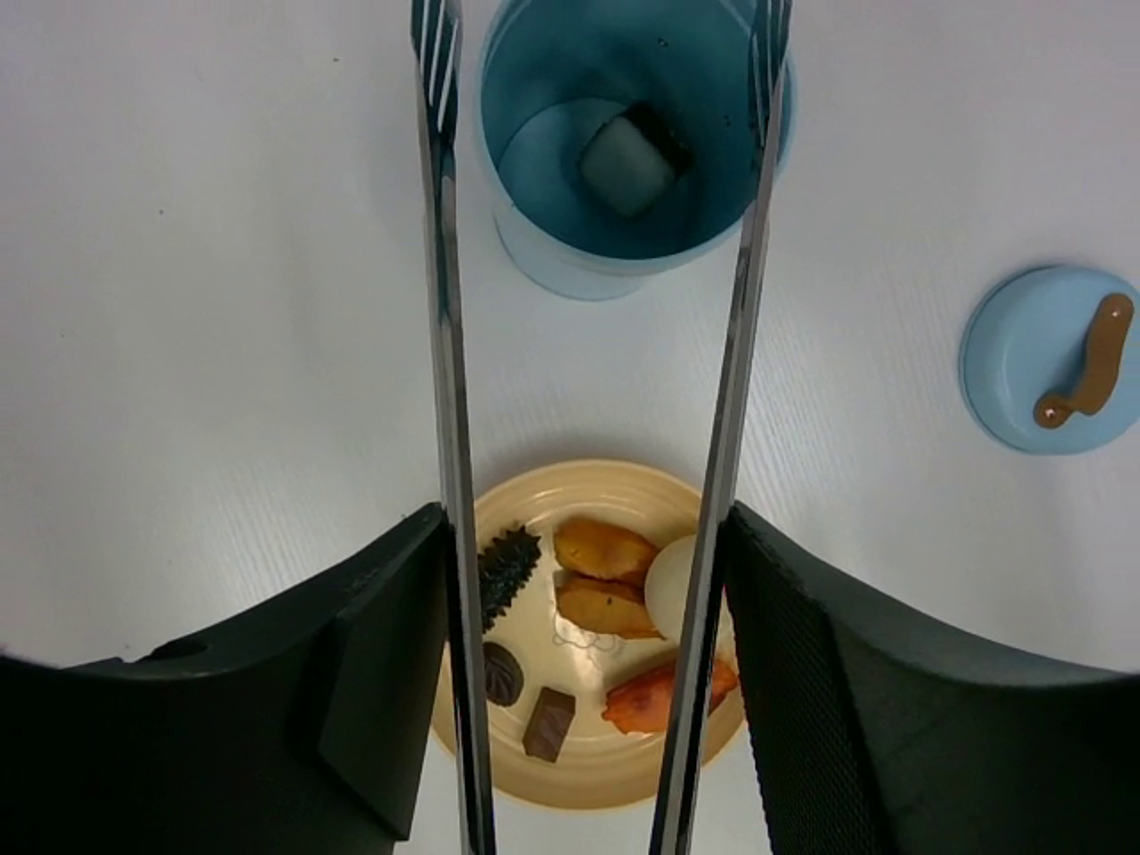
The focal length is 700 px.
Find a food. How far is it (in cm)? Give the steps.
Position in the image: (556, 708)
Opposite edges: (536, 756), (561, 694)
Size in pixels = √((561 − 536)² + (756 − 694)²) = 67 px
Real size ≈ 3.7 cm
Depth = focal length × real size ÷ size in pixels = 700 × 3.7 ÷ 67 = 38.7 cm
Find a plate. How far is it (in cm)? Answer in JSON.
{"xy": [608, 766], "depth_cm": 40.1}
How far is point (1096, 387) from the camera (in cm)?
36.4
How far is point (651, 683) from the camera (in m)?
0.383
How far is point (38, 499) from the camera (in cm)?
37.1
